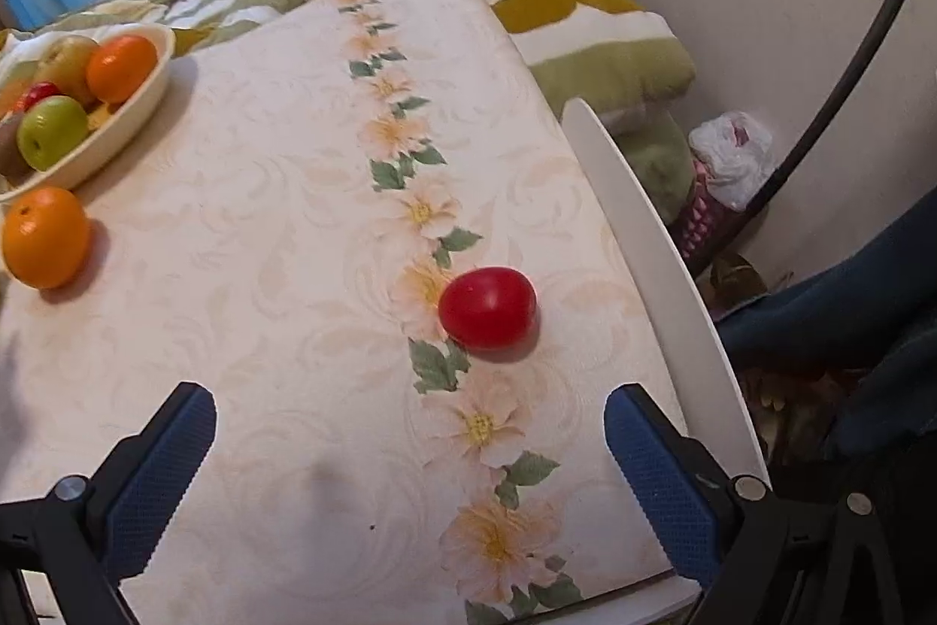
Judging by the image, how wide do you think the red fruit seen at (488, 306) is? about 3.5 centimeters
